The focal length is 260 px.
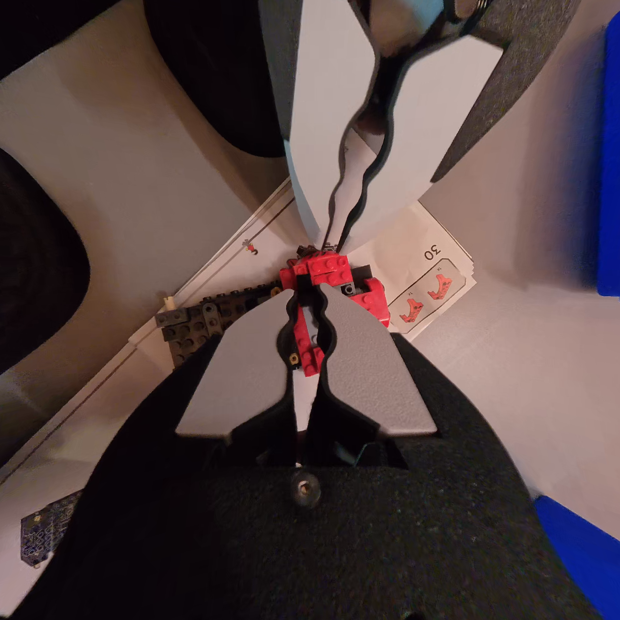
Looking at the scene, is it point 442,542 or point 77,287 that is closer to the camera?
point 442,542

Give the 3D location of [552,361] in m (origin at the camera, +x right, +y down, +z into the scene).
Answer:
(0.177, 0.037, 0.190)

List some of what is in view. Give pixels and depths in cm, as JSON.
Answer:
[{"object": "booklet", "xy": [429, 285], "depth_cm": 17.7}, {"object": "chassis", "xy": [191, 328], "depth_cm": 15.3}, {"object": "red model", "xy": [328, 268], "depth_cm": 14.7}]

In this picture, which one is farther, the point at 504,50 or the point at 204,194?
the point at 204,194

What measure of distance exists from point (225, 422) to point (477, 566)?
0.180 feet

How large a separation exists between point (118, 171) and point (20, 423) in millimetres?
163

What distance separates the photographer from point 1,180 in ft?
0.45

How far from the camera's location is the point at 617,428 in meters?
0.20

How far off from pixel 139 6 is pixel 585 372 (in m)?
0.38

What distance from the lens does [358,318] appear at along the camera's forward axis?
0.336ft

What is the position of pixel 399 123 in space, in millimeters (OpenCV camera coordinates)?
(33, -69, 96)

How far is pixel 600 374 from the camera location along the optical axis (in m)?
0.20

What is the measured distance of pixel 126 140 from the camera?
154 millimetres

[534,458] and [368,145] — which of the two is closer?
[368,145]

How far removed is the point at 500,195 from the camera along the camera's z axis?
0.18 metres

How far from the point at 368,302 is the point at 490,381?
11.7 centimetres

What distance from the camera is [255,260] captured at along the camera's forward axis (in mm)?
165

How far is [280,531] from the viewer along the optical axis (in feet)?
0.14
